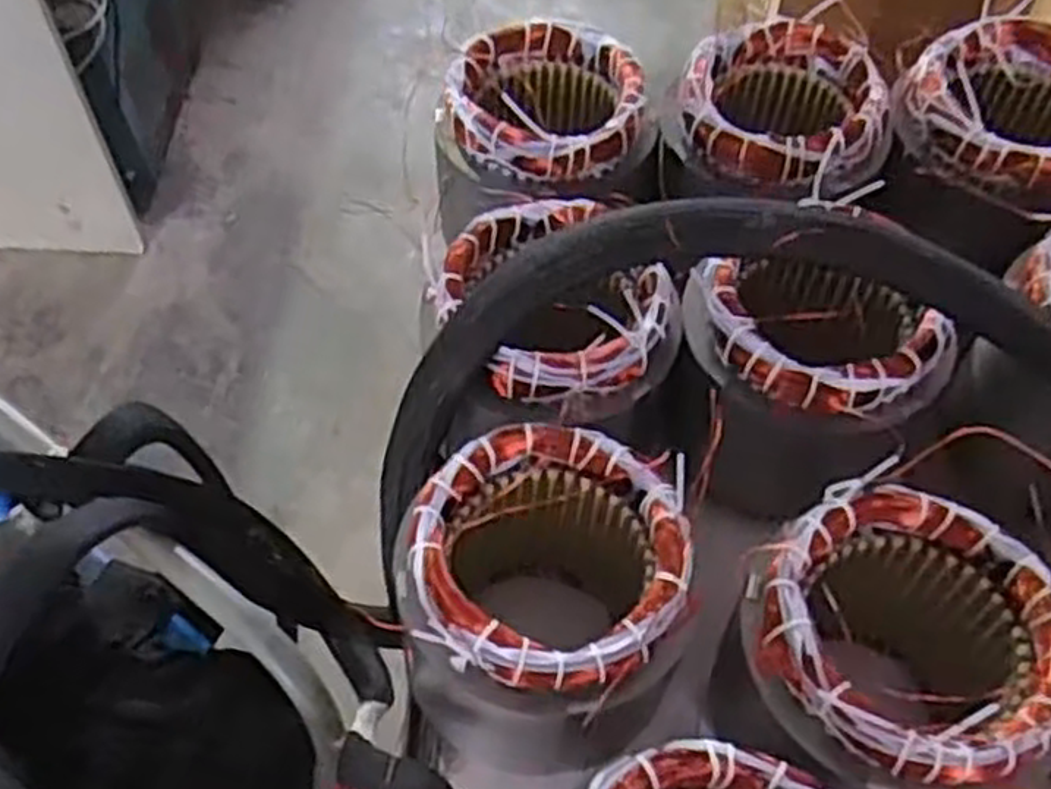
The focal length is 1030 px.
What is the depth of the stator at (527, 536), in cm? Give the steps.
Endpoints: (542, 423), (542, 776)
Real size ≈ 19.6 cm
Apparent size = 776 - 423 = 353 px
Distance = focal length × real size / apparent size = 1030 × 19.6 / 353 = 57.2 cm
